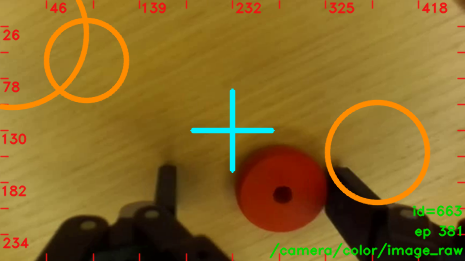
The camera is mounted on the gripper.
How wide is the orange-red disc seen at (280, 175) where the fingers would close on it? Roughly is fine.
4 centimeters
